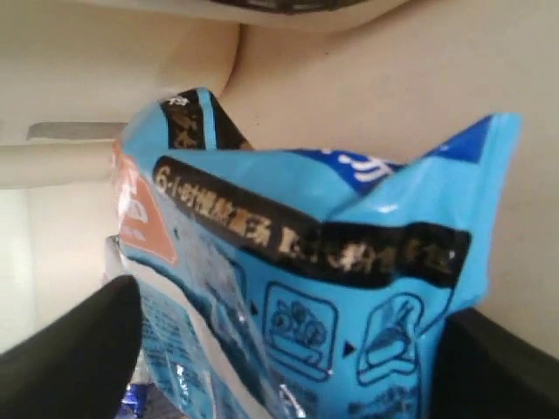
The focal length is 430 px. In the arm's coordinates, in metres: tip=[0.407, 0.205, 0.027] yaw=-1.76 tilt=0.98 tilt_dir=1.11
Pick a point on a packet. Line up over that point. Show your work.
Packet: at (298, 263)
Where the gripper would land: (276, 304)
Error right in the image ~ 0.035 m
Error up in the image ~ 0.024 m
Image right, in the arm's axes = (cos(yaw), sin(yaw)) = (cos(-1.76), sin(-1.76)) = (-0.188, -0.982)
Image up, in the arm's axes = (-sin(yaw), cos(yaw)) = (0.982, -0.188)
Move = error right * image right + error up * image up = 0.035 * (-0.188, -0.982) + 0.024 * (0.982, -0.188) = (0.017, -0.039) m
Goal = tip + move = (0.407, 0.205) + (0.017, -0.039) = (0.424, 0.166) m
Distance to move = sqrt(0.017**2 + (-0.039)**2) = 0.043 m
Already lined up (within 0.02 m)? 0.043 >= 0.02, so no
